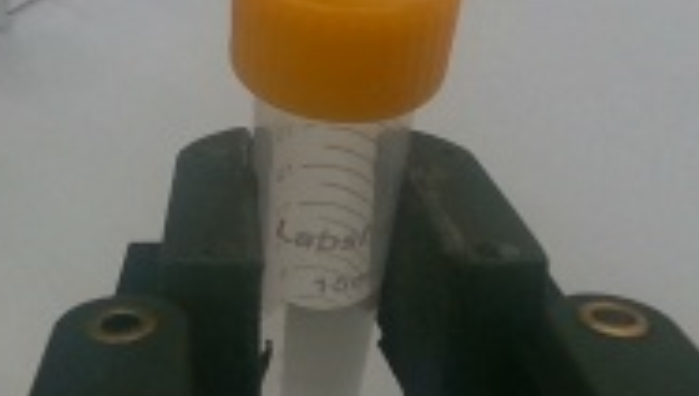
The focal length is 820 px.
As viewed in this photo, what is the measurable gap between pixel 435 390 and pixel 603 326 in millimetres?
17

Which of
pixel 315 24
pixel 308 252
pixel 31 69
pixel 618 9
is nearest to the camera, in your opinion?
pixel 315 24

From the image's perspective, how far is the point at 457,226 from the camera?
81mm

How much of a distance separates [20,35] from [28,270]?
103 mm

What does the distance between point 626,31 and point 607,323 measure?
0.779ft

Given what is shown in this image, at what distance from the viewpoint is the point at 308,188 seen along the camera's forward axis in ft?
0.263

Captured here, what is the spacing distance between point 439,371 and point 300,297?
1.9 centimetres

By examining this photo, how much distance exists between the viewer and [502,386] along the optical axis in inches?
3.14

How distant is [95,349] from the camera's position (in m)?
0.066

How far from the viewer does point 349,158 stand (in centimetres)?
7.8

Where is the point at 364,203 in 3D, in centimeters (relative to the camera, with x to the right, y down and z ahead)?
(0.1, 0.1, 8.3)

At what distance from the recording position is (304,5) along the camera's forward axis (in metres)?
0.065

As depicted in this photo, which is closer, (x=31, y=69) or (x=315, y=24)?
(x=315, y=24)

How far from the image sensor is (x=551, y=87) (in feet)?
0.880

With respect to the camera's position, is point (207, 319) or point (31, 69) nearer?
point (207, 319)

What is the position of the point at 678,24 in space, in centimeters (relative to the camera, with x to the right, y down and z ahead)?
(11.2, -6.0, 29.5)

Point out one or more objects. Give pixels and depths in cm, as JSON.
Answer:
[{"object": "orange-capped tube", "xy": [330, 155], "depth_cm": 7.7}]

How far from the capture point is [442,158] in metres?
0.094
